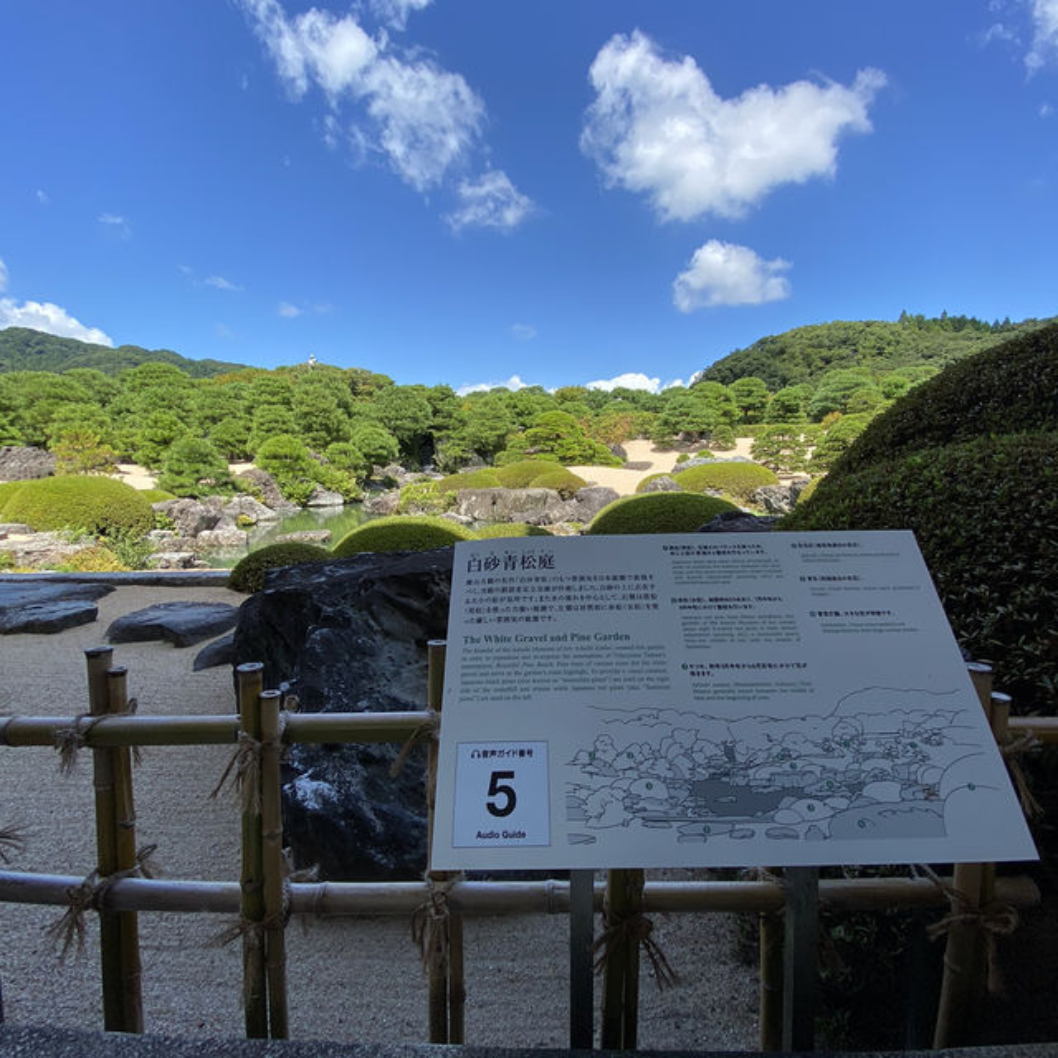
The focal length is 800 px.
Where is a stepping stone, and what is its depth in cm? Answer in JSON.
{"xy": [174, 624], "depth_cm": 447.6}
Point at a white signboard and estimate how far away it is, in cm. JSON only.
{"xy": [710, 706], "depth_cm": 112.0}
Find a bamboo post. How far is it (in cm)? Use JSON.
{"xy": [104, 842], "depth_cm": 136.8}
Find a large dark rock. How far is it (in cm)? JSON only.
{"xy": [351, 671], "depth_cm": 246.0}
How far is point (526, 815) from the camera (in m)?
1.05
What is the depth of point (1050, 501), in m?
1.62
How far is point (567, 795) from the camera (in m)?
1.06
